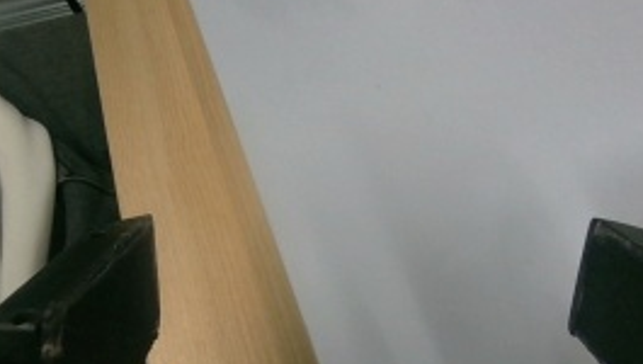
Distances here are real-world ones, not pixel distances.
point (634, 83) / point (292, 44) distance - 14.0 cm.
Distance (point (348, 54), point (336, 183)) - 6.7 cm.
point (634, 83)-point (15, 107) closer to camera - Point (634, 83).
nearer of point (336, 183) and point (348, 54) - Point (336, 183).
